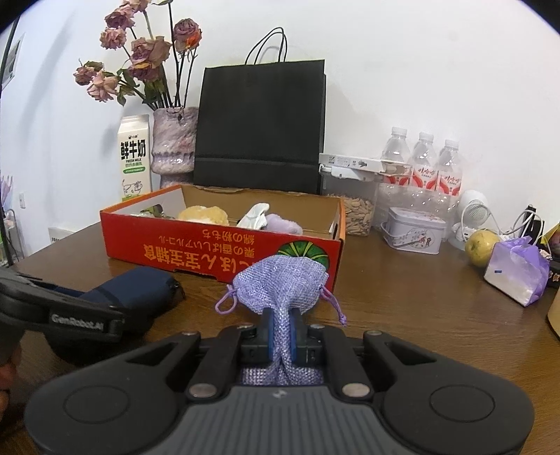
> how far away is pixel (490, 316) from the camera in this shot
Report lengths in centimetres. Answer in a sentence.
From the viewpoint of this photo, pixel (490, 316) is 24.8 cm away.
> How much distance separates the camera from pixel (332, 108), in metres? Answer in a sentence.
The depth of pixel (332, 108) is 0.502 m.
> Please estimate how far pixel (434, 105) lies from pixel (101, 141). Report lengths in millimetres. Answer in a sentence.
The Euclidean distance from pixel (434, 105) to pixel (101, 141) measures 974 mm.
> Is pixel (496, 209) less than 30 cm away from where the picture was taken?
no
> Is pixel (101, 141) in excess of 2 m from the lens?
no
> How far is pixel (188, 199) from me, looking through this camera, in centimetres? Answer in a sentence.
From the viewpoint of this photo, pixel (188, 199) is 51.7 cm away.
